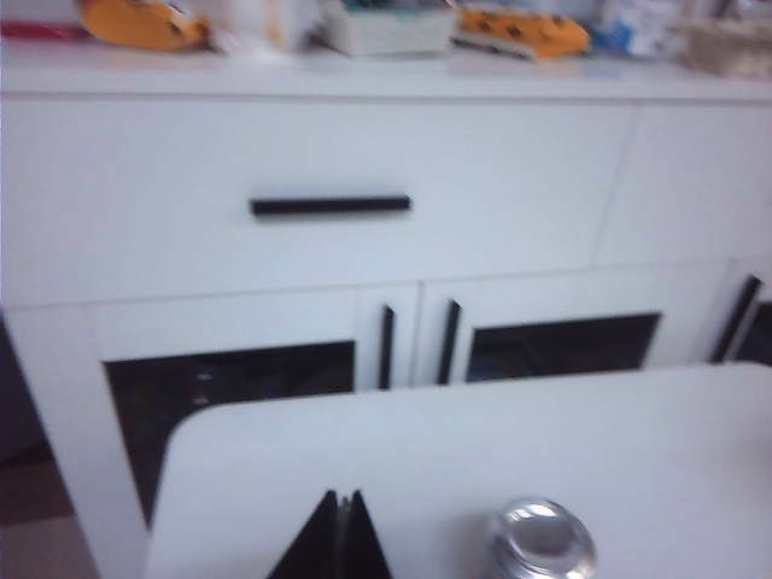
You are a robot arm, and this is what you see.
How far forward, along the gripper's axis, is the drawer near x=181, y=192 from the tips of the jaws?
15.6 inches
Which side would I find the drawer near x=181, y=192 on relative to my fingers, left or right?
left
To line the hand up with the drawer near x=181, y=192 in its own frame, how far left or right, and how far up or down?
left: 7.2 inches, down: 3.1 inches
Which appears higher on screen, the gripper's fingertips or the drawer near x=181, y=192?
the drawer near x=181, y=192
